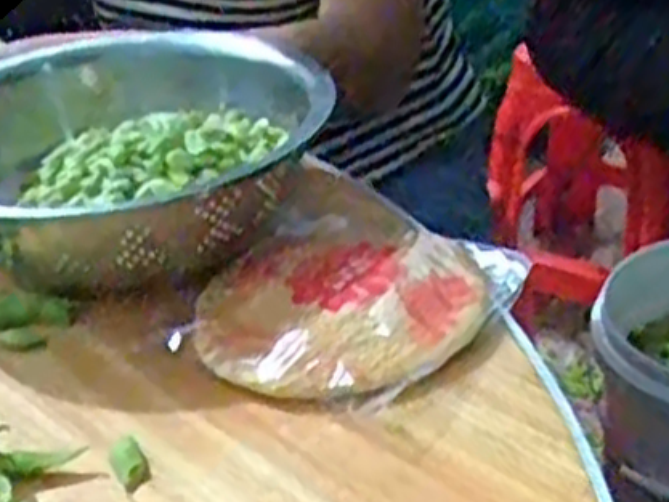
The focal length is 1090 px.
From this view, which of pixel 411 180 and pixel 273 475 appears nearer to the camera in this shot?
pixel 273 475

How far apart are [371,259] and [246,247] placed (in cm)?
7.3

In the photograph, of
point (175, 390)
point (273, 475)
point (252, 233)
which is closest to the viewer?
point (273, 475)

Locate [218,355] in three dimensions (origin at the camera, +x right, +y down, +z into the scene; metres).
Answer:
(-0.056, 0.051, 0.530)

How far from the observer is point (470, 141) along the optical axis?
3.542 feet

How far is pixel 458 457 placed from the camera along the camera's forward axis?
0.472 meters

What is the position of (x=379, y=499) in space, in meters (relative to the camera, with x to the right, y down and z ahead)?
(0.019, 0.104, 0.451)

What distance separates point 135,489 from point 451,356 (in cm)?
16.1

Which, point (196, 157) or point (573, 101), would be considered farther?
point (573, 101)

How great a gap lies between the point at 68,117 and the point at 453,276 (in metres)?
0.268

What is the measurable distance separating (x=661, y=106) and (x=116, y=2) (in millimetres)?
836

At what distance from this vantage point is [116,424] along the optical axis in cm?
50.8

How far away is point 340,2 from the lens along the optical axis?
881 millimetres

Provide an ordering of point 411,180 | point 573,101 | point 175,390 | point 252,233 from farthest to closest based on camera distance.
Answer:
point 573,101, point 411,180, point 252,233, point 175,390

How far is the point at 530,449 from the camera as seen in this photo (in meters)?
0.469

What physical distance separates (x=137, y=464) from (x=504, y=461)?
0.526 feet

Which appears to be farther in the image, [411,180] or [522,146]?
[522,146]

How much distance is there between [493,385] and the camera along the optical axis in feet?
1.675

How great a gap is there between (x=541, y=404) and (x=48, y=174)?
0.330 m

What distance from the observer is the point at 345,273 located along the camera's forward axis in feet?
1.821

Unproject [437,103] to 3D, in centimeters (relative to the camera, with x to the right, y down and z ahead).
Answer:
(9.8, -14.0, 103.2)

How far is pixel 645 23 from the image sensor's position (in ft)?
4.719

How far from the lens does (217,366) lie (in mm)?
525
